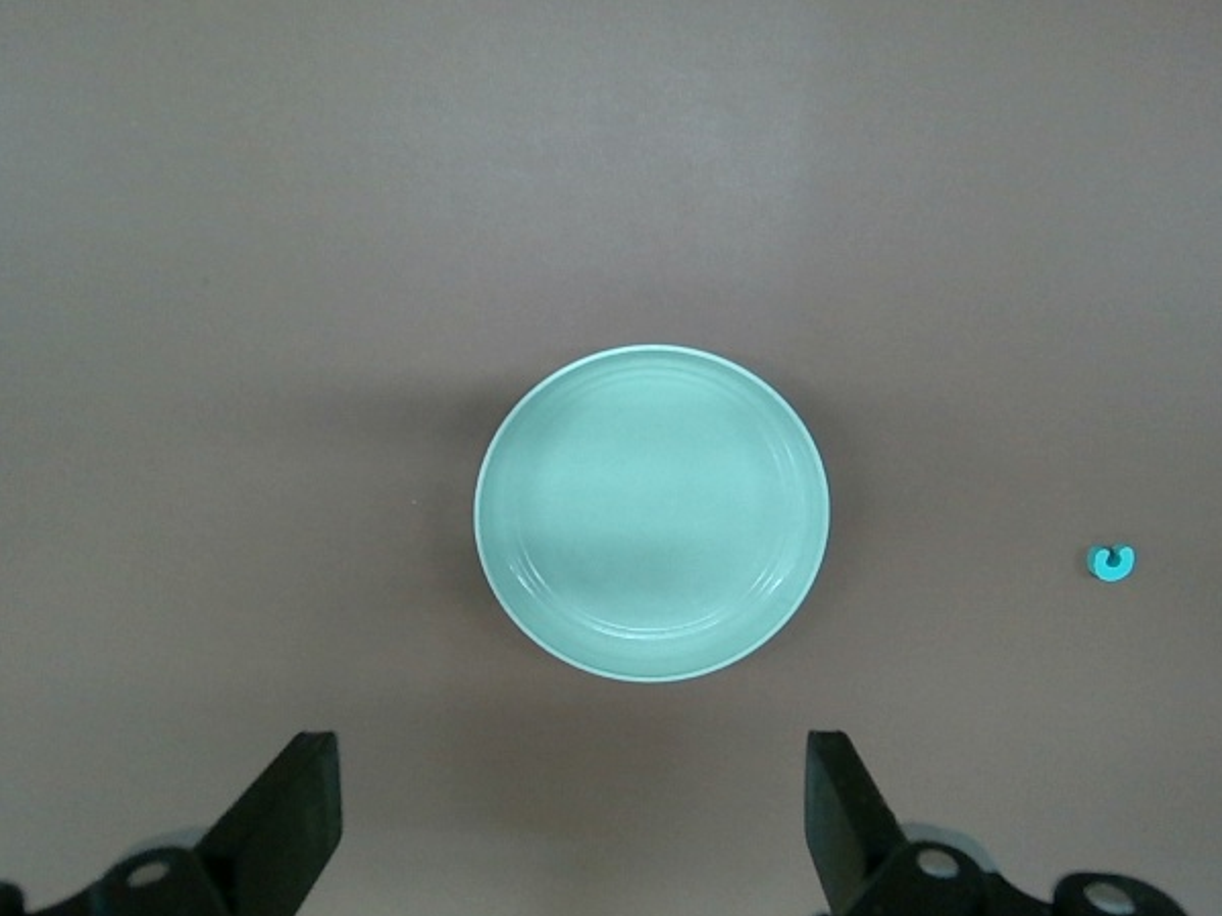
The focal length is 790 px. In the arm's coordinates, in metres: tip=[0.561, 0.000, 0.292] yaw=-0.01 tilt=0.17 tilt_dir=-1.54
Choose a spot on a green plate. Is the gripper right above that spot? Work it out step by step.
Green plate: pixel (651, 513)
Going straight down, the gripper lands at: (602, 423)
Error right in the picture ~ 0.029 m
Error up in the picture ~ -0.054 m
Picture right, in the arm's axes = (cos(yaw), sin(yaw)) = (cos(-0.01), sin(-0.01)) = (1.000, -0.010)
Picture up, in the arm's axes = (-sin(yaw), cos(yaw)) = (0.010, 1.000)
Move = error right * picture right + error up * picture up = 0.029 * (1.000, -0.010) + (-0.054) * (0.010, 1.000) = (0.028, -0.054) m
New position = tip + move = (0.561, 0.000) + (0.028, -0.054) = (0.589, -0.054) m
Distance to move = sqrt(0.028**2 + (-0.054)**2) = 0.061 m
Lined up (within 0.02 m)? 0.061 >= 0.02, so no
